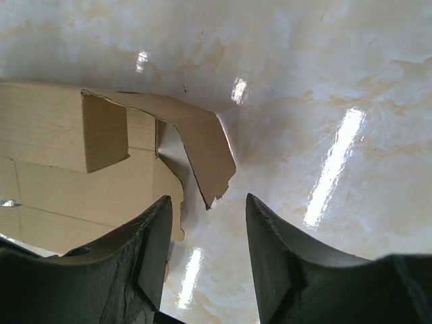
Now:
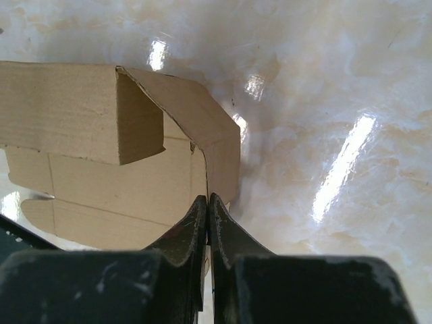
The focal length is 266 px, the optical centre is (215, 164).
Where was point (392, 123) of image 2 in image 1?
[335, 93]
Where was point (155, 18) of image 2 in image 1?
[104, 15]
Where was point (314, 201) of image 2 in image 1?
[273, 179]
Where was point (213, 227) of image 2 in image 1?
on the gripper
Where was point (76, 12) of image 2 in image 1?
[29, 16]
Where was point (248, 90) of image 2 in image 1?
[197, 76]
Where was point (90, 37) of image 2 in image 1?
[45, 39]
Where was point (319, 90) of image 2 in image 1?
[263, 68]
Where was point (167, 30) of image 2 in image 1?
[116, 25]
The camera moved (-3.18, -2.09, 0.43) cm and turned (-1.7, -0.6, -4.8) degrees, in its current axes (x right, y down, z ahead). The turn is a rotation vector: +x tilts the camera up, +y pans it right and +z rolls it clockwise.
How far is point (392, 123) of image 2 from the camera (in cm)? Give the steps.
In image 1: (335, 93)
Lens distortion: small
With the camera's turn undone = (335, 93) rotated by (1.7, 0.6, 4.8) degrees = (345, 95)
Parallax in x = 345 − 392 = -47 px
Pixels from centre = 345 − 215 = 130 px
Depth = (focal length × move right − pixels from centre × move ahead) ÷ parallax = (266 × (-3.18) − 130 × 0.43) ÷ (-47) = (-845.88 − 55.9) ÷ (-47) = -901.78 ÷ (-47) = 19.2 cm
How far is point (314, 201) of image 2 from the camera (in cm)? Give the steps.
In image 1: (273, 179)
Lens distortion: small
With the camera's turn undone = (273, 179) rotated by (1.7, 0.6, 4.8) degrees = (275, 176)
Parallax in x = 275 − 314 = -39 px
Pixels from centre = 275 − 215 = 60 px
Depth = (focal length × move right − pixels from centre × move ahead) ÷ parallax = (266 × (-3.18) − 60 × 0.43) ÷ (-39) = (-845.88 − 25.8) ÷ (-39) = -871.68 ÷ (-39) = 22.4 cm
